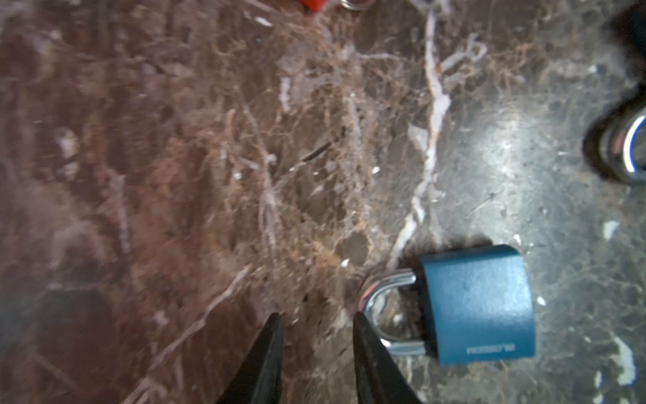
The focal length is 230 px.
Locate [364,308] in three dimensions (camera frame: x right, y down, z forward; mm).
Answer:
(24, 52, 110)

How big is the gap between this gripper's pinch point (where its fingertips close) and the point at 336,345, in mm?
36

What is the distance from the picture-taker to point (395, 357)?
0.116 meters

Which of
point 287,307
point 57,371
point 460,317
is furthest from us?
point 57,371

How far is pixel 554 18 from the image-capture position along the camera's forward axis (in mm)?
98

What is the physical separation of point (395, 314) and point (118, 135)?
0.176 meters

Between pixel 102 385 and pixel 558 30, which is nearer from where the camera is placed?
pixel 558 30

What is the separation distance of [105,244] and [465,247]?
0.645ft

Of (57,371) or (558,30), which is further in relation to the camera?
(57,371)

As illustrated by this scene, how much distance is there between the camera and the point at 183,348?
0.429 feet

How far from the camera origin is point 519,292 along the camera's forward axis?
0.301 ft

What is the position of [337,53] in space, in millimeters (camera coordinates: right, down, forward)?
(11, -64, 110)

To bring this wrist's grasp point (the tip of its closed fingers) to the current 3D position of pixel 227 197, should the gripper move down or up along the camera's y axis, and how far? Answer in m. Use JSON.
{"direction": "up", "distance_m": 0.050}

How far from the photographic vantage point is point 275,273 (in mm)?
121

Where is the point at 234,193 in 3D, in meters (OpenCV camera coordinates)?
(-0.044, 0.000, 0.121)

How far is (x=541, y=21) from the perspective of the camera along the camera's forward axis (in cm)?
9.9

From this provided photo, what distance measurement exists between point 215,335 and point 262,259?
51 mm

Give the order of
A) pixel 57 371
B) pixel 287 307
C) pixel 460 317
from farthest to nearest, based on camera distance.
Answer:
1. pixel 57 371
2. pixel 287 307
3. pixel 460 317

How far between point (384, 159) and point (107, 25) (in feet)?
0.542

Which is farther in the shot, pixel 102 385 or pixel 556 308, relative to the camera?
pixel 102 385

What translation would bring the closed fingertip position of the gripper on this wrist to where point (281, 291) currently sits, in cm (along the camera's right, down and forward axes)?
(-1.8, -0.3, 2.7)

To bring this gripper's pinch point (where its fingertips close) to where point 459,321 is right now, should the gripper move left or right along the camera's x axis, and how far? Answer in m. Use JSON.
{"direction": "right", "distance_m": 0.061}

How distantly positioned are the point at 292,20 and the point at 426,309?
5.67 inches

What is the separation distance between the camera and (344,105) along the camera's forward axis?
4.38 inches

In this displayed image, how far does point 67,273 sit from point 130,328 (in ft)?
0.166

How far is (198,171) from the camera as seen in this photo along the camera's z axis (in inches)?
4.85

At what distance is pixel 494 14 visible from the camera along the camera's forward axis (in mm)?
101
